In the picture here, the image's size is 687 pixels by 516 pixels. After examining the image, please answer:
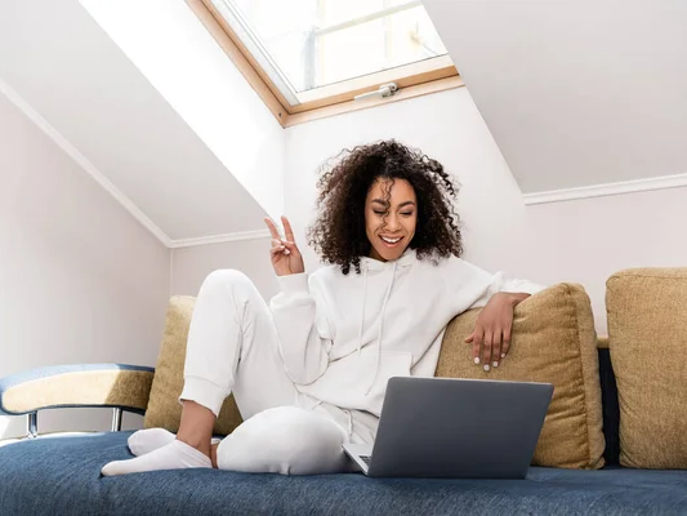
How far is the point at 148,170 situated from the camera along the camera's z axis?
2.71 metres

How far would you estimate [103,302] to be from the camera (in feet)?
9.21

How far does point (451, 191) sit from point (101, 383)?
1.17 m

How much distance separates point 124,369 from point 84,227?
0.71 metres

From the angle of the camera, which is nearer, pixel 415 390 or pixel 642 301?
pixel 415 390

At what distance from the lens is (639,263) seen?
1975mm

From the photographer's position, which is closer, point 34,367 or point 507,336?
point 507,336

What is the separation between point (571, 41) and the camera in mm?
1817

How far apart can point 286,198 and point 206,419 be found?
54.7 inches

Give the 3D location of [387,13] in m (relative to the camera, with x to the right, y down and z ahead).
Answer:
(0.15, -0.84, 2.59)

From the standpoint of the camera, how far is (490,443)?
1137 mm

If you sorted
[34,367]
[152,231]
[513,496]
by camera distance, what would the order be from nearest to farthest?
[513,496], [34,367], [152,231]

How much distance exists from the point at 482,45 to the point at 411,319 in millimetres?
734

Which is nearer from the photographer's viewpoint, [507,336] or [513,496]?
[513,496]

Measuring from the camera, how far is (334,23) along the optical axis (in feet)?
8.87

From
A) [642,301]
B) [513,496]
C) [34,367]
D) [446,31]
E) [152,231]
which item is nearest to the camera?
[513,496]

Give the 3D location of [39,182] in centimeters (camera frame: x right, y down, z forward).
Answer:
(-107, -27, 263)

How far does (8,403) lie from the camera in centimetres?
189

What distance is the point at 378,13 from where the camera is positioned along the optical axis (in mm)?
2609

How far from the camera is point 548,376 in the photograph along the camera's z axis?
62.2 inches

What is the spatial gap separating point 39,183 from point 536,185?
66.7 inches

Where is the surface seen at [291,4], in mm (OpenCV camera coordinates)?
(-190, -931, 2752)

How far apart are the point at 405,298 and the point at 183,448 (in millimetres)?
635
